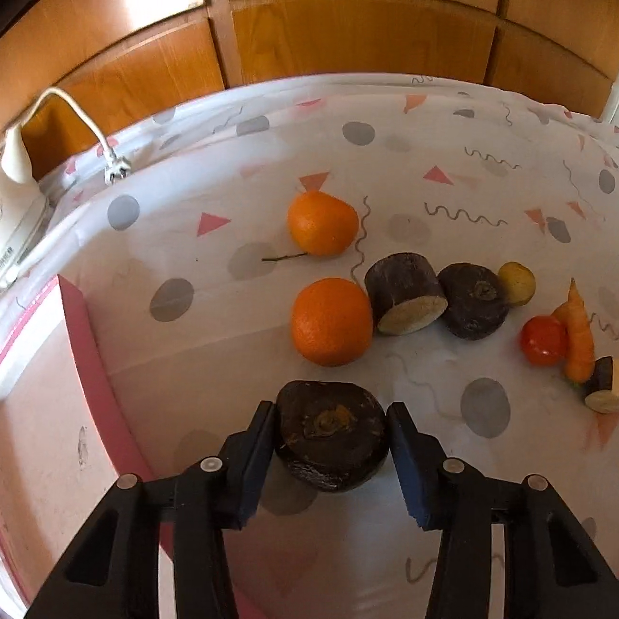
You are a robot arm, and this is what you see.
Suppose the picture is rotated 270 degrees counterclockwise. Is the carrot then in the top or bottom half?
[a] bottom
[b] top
a
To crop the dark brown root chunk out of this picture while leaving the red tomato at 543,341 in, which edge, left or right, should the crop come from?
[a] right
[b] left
b
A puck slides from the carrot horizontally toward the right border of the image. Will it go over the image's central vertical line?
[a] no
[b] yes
a
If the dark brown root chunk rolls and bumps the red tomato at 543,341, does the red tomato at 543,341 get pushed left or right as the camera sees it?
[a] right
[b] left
a
